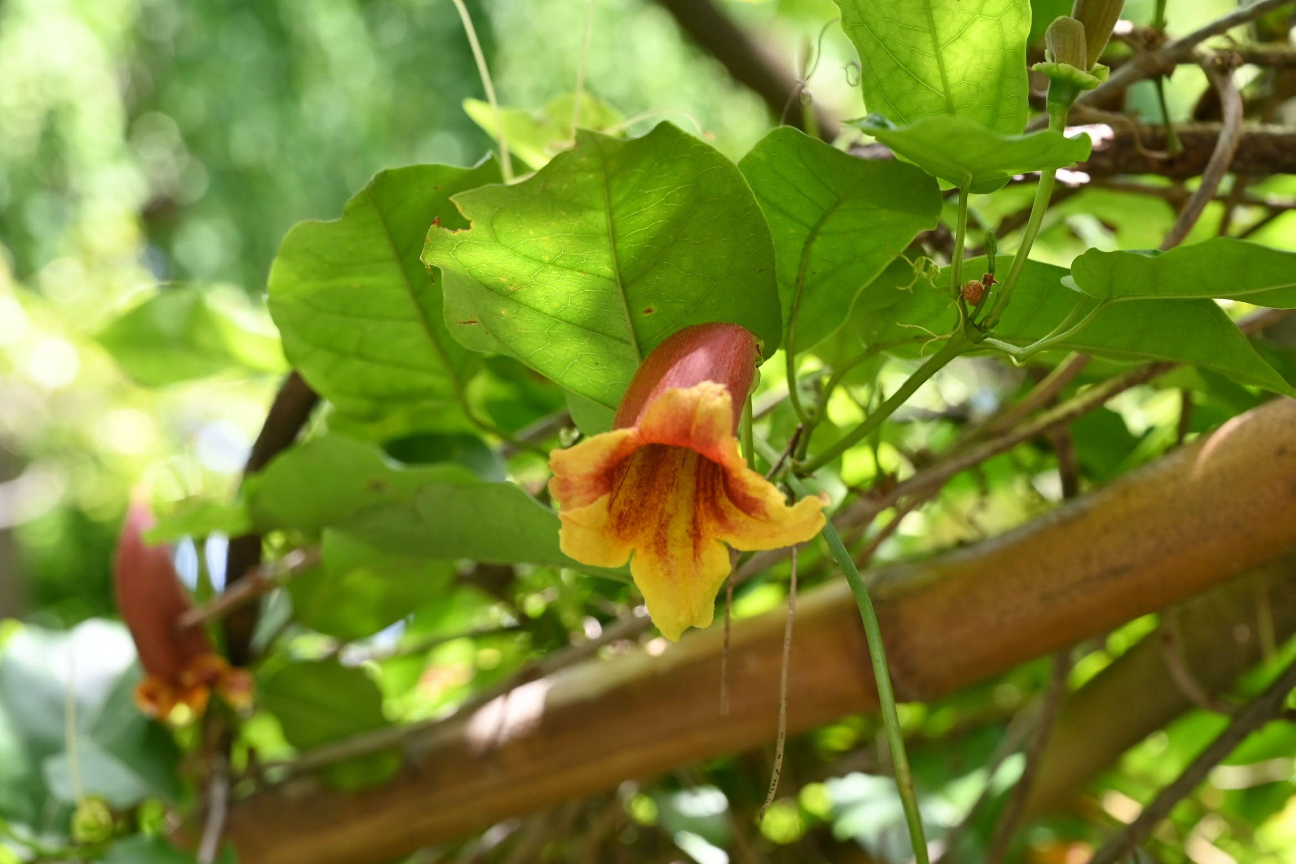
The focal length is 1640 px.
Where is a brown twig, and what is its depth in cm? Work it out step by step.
Position in the image: (781, 697)
Opposite edges: (761, 821), (795, 546)
Apparent span = √((795 − 761)² + (821 − 546)²) = 277 px
Actual span ≈ 4.4 cm
Depth = focal length × actual span / apparent span = 1640 × 4.4 / 277 = 26.1 cm
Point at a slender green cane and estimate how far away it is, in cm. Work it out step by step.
Position in the image: (880, 672)
Opposite edges: (759, 438), (927, 863)
Apparent span = √((927 − 759)² + (863 − 438)²) = 457 px
Actual span ≈ 6.7 cm
Depth = focal length × actual span / apparent span = 1640 × 6.7 / 457 = 24.0 cm
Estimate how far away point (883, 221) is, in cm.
26.7
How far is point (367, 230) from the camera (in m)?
0.303
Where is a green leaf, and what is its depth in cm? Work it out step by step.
Position in the image: (607, 258)
Opposite edges: (446, 292), (765, 227)
Apparent span = √((765 − 446)² + (292 − 227)²) = 326 px
Actual span ≈ 5.0 cm
Depth = focal length × actual span / apparent span = 1640 × 5.0 / 326 = 25.2 cm
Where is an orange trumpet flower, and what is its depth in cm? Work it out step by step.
Position in the image: (677, 480)
Opposite edges: (659, 628), (705, 324)
Apparent span = √((705 − 659)² + (628 − 324)²) = 307 px
Actual span ≈ 4.5 cm
Depth = focal length × actual span / apparent span = 1640 × 4.5 / 307 = 24.0 cm
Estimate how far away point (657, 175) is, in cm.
24.4
